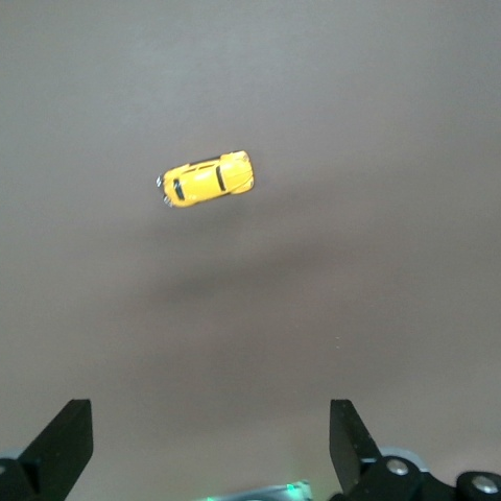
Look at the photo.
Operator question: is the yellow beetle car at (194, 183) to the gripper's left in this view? yes
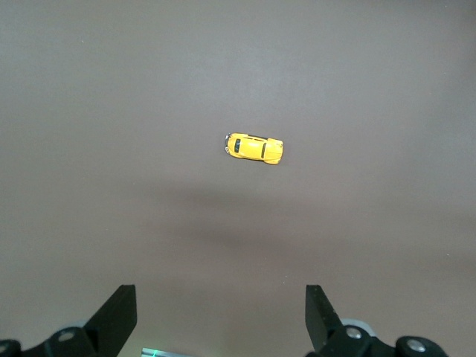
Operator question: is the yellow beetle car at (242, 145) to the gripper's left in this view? no
